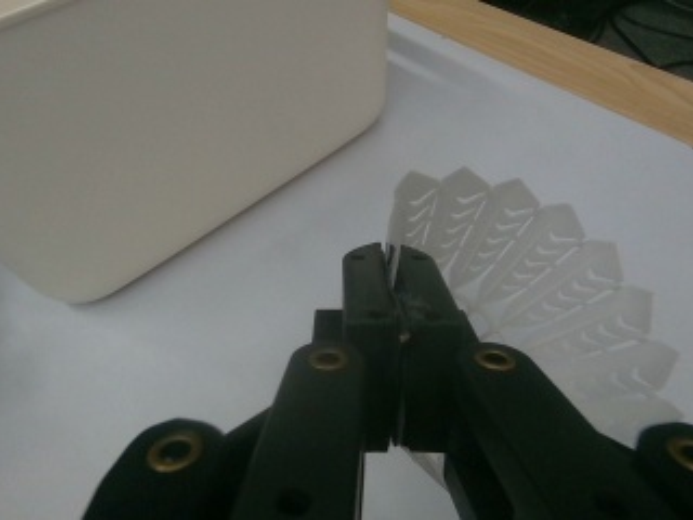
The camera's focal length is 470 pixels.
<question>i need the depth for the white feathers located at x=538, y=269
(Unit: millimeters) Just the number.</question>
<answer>170</answer>
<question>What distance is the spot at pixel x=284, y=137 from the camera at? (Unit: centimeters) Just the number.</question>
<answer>26.0</answer>
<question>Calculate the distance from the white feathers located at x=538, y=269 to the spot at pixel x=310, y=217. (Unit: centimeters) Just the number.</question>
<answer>14.7</answer>
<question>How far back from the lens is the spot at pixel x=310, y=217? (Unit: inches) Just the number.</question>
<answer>11.1</answer>
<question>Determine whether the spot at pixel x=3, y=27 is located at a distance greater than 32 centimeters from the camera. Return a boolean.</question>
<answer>false</answer>
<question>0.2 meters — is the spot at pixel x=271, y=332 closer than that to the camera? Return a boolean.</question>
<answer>false</answer>
